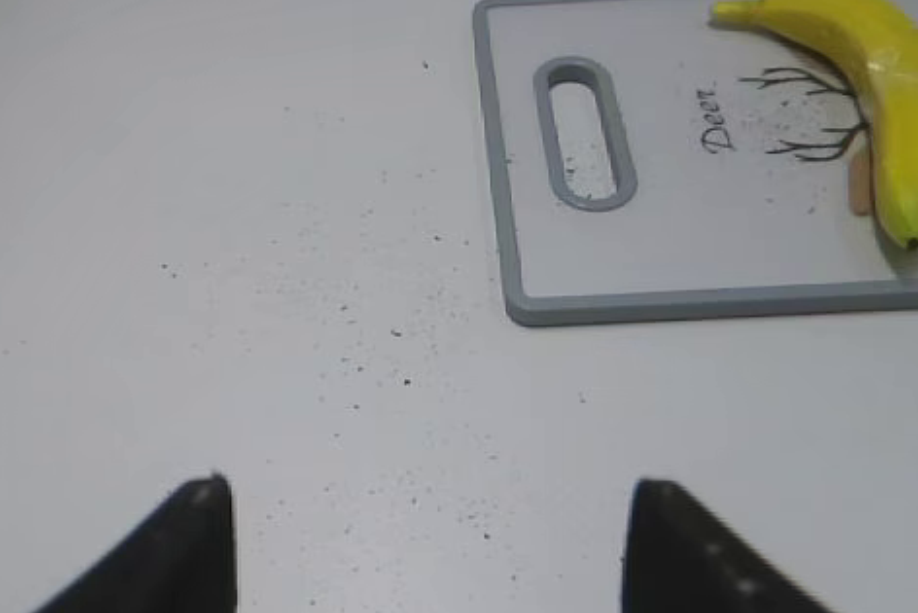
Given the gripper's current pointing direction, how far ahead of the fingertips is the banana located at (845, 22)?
~0.384 m

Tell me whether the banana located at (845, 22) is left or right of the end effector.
right

